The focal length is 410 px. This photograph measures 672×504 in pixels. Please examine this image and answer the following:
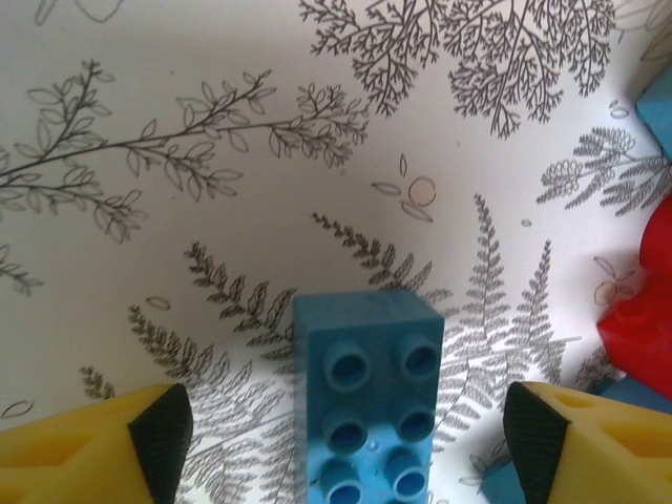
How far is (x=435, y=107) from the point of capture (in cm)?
9.8

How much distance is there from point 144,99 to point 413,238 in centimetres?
6.9

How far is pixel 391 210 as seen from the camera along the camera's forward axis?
0.334 feet

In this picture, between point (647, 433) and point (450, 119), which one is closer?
point (647, 433)

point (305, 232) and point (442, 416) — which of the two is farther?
point (442, 416)

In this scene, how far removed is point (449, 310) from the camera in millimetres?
114

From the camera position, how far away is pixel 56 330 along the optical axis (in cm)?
8.9

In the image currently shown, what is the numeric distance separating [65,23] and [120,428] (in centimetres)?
7.4

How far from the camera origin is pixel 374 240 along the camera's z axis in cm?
10.3

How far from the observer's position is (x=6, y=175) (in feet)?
0.26

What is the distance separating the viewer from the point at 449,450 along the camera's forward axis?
12.8cm

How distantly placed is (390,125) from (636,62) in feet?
0.24

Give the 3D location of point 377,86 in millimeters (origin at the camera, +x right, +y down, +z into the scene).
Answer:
(9, -38, 93)

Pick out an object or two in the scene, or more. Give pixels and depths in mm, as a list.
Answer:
- blue brick [368,378]: 86 mm

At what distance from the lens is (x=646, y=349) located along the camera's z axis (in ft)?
0.39

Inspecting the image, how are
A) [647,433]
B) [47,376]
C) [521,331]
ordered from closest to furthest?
[647,433] → [47,376] → [521,331]

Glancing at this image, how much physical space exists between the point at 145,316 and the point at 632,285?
0.14 m

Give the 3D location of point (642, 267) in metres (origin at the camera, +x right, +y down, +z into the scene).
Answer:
(0.096, 0.005, 0.129)
